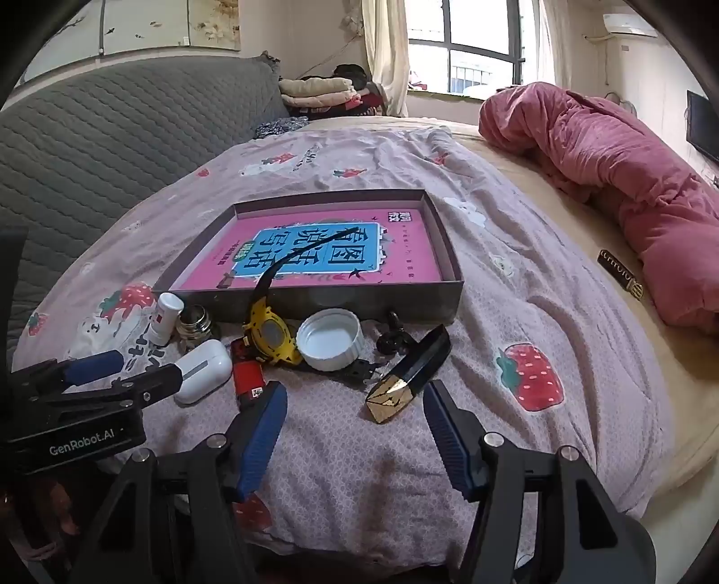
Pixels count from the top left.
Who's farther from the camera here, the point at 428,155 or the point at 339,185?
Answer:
point at 428,155
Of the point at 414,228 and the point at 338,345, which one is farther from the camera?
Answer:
point at 414,228
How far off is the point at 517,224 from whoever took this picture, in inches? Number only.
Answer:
12.6
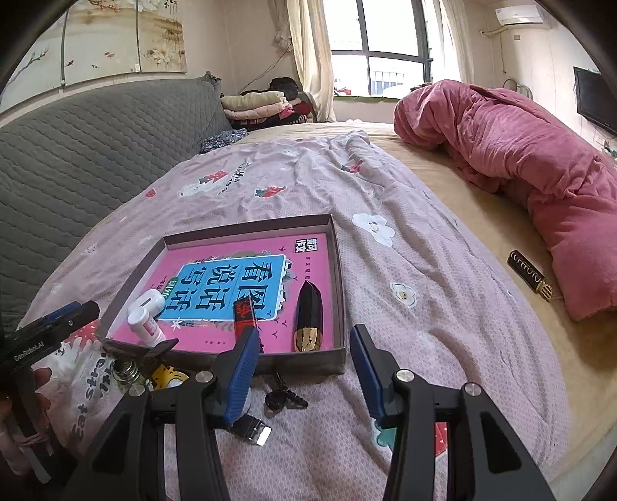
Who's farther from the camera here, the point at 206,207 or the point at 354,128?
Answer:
point at 354,128
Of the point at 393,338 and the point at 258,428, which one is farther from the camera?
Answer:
point at 393,338
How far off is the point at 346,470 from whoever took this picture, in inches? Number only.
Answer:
5.0
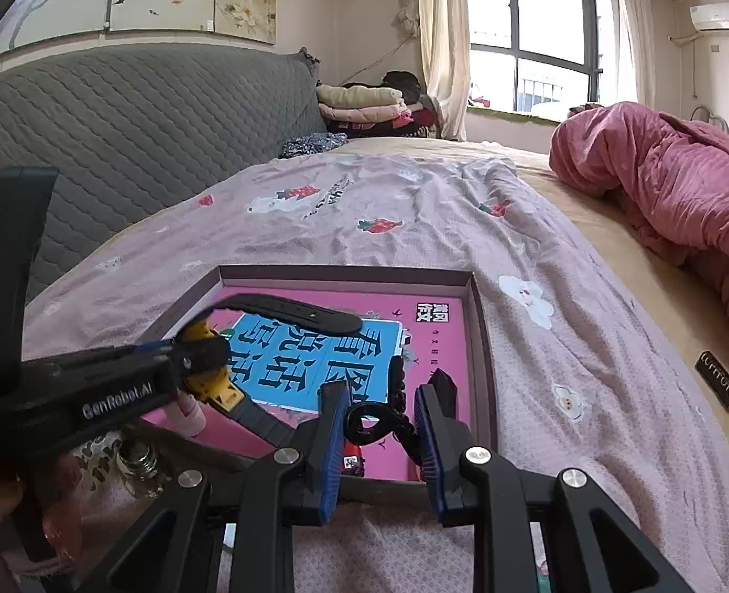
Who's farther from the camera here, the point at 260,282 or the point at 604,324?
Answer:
point at 260,282
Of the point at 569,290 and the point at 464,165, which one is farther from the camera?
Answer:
point at 464,165
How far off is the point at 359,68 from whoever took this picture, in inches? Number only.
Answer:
88.4
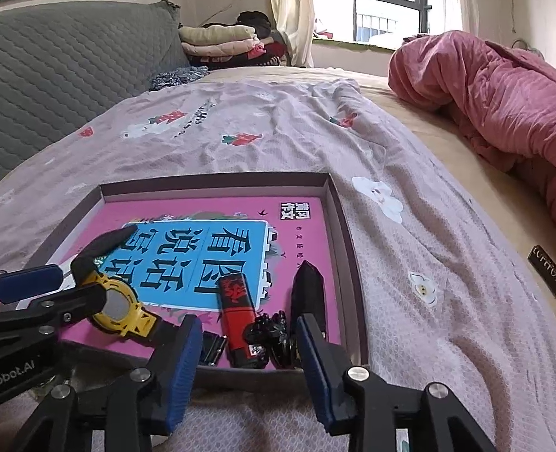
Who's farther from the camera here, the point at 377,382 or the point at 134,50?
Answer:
point at 134,50
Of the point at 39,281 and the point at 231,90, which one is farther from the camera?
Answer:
point at 231,90
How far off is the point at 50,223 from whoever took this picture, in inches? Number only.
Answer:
11.4
